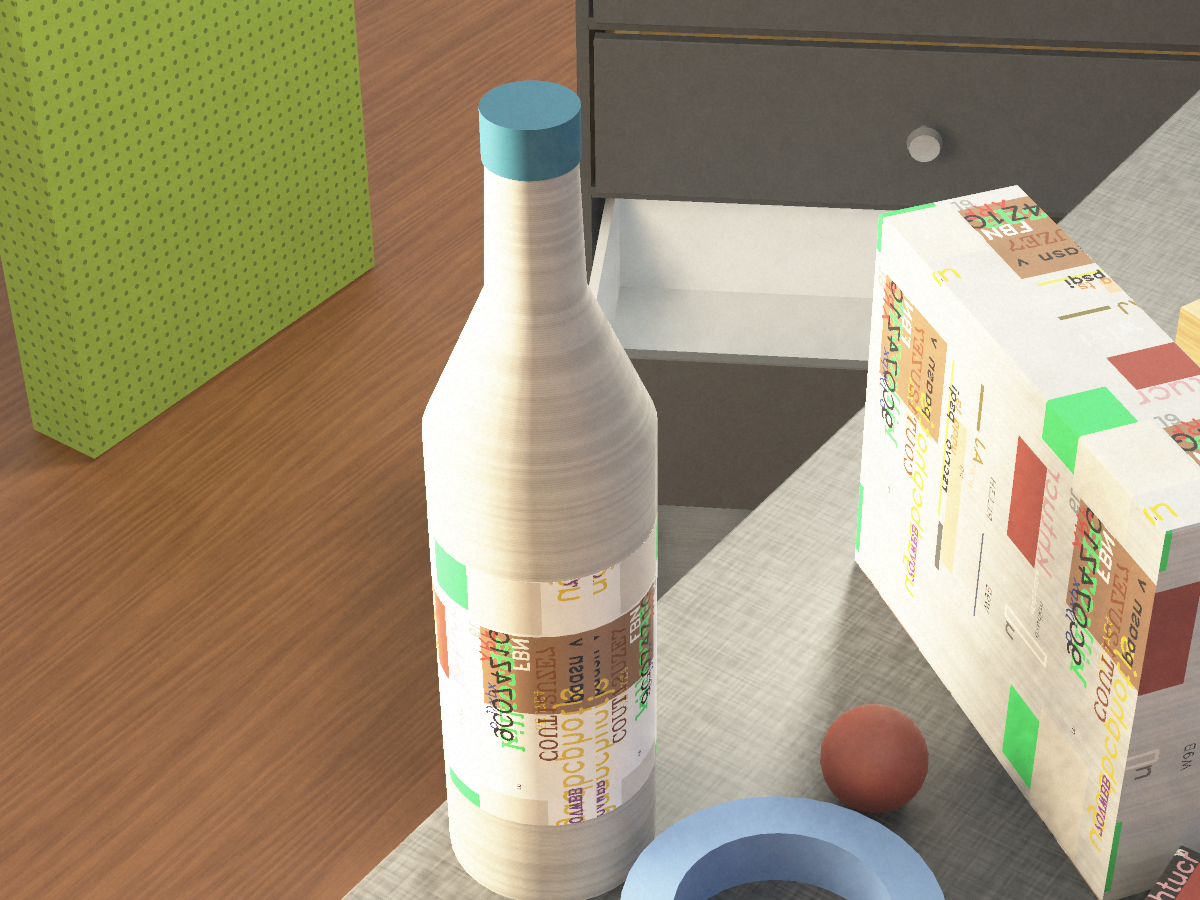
> how far behind pixel (x=658, y=646), depth-wise, is pixel (x=790, y=48)?
Pixel (x=790, y=48) is farther by 883 mm.
> Say the depth of the ball @ (x=874, y=758).
856 mm or so.
> What distance is the bottle @ (x=543, y=538) from the camera at?
746 mm, roughly.
> I want to know how far pixel (x=794, y=465) is from the camera.
Roughly 1816 mm.
> Let me know whether pixel (x=596, y=781) is farther from the camera than 1000 mm. Return a boolean.
False
> If I'm looking through this camera, how far away is pixel (x=1042, y=438)?
Somewhere near 807 mm.
> Using depth, how far is the bottle @ (x=543, y=538) from the ball @ (x=874, y=758)?
About 181 mm apart.
